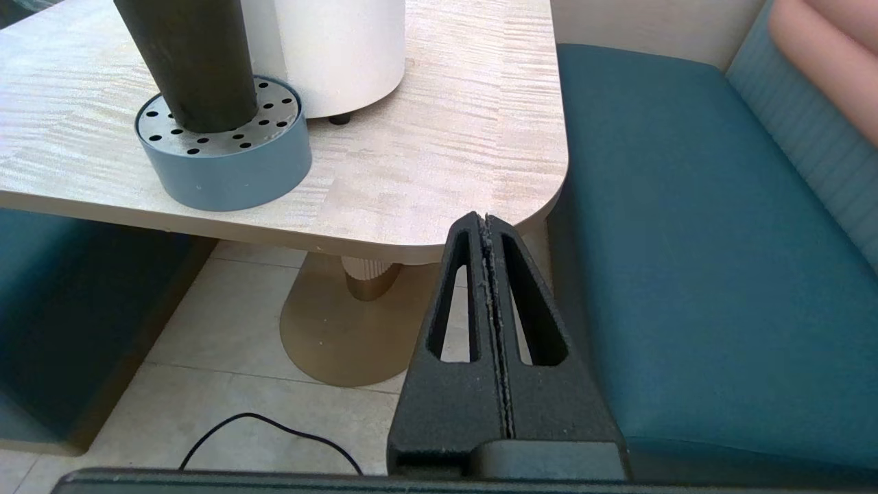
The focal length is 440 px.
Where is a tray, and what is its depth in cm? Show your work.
Pixel: (223, 154)
Edges: (151, 162), (307, 131)
Size in pixels = √((307 − 151)² + (162 − 131)²) = 159 px
Real size ≈ 11.1 cm
Distance = focal length × real size / size in pixels = 440 × 11.1 / 159 = 30.7 cm
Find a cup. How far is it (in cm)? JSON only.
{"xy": [189, 62], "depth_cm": 28.5}
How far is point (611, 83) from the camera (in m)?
1.068
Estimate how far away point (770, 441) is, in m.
0.512
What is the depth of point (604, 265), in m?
0.672
